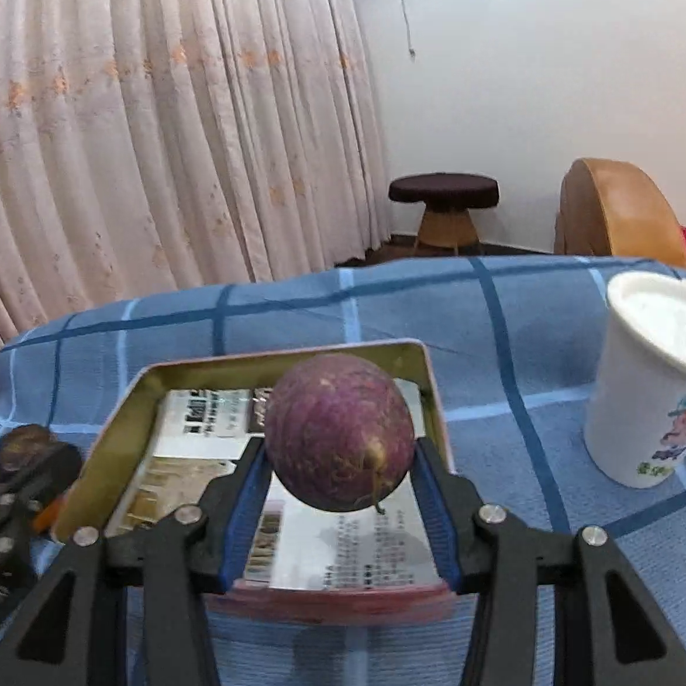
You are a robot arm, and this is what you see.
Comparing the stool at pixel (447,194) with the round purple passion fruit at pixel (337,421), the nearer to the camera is the round purple passion fruit.
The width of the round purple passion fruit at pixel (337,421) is 0.043 m.
